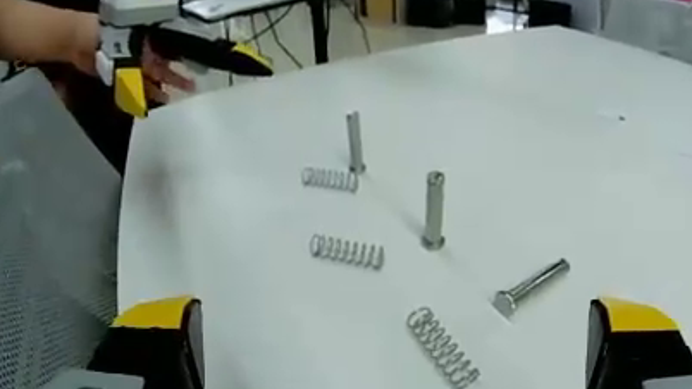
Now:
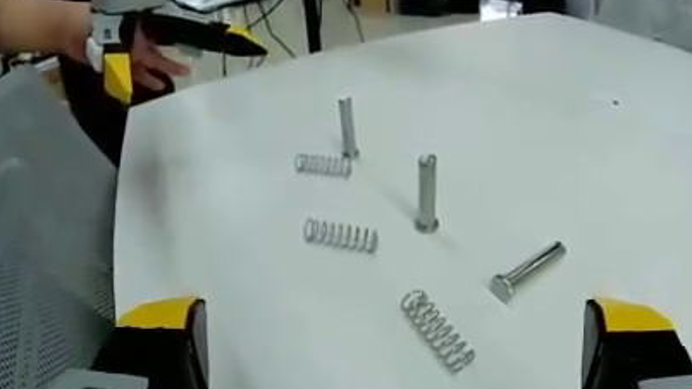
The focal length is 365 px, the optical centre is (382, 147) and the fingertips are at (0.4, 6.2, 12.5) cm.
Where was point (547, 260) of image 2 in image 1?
[551, 276]
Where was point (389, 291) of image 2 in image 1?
[395, 308]
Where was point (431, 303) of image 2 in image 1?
[436, 321]
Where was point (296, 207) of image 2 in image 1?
[303, 221]
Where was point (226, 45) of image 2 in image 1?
[232, 63]
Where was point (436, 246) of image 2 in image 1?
[441, 263]
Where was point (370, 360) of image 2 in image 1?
[375, 377]
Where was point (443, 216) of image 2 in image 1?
[448, 232]
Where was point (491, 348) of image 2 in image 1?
[495, 365]
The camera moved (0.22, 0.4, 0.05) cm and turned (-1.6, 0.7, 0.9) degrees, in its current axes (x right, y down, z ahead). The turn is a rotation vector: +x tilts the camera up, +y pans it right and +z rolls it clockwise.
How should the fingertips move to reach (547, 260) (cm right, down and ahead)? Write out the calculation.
Match in image 1: (551, 276)
Lens distortion: too large to triangulate
Estimated depth ≈ 21.8 cm
Right of the camera ≈ 11.0 cm
Down from the camera ≈ 7.6 cm
From the fingertips = (right, down, depth) − fingertips = (11.0, 7.6, 21.8) − (0.4, 6.2, 12.5) = (10.6, 1.4, 9.3) cm
Between the fingers? no
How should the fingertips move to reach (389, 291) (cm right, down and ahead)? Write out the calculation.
Match in image 1: (395, 308)
Lens distortion: small
Without the rotation = (395, 308) rotated by (1.6, -0.7, -0.9) degrees = (393, 296)
Parallax in y = 296 − 291 = 5 px, too small to triangulate
Estimated depth ≈ 21.0 cm
Right of the camera ≈ 0.5 cm
Down from the camera ≈ 8.8 cm
From the fingertips = (right, down, depth) − fingertips = (0.5, 8.8, 21.0) − (0.4, 6.2, 12.5) = (0.1, 2.6, 8.5) cm
Between the fingers? no
